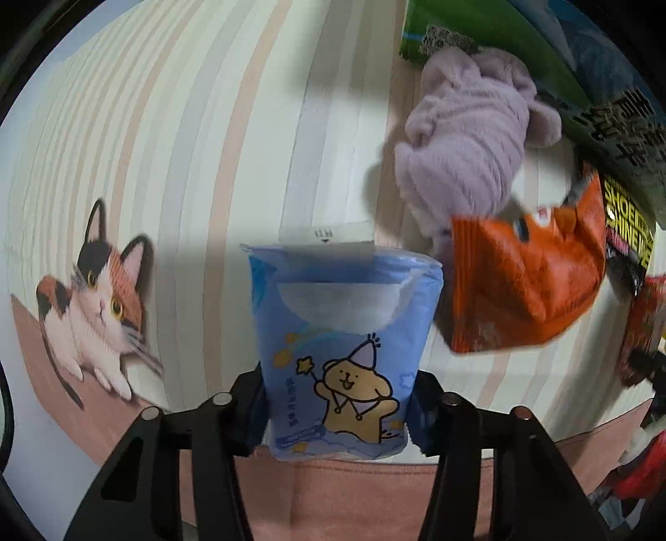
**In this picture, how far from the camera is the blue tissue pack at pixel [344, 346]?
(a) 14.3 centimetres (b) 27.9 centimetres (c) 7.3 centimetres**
c

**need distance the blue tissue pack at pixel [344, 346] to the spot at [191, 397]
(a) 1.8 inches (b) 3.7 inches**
b

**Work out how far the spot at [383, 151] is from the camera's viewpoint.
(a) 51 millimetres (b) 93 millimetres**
b

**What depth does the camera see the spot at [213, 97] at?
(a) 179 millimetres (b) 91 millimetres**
b

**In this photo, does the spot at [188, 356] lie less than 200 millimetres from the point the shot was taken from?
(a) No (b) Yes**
b

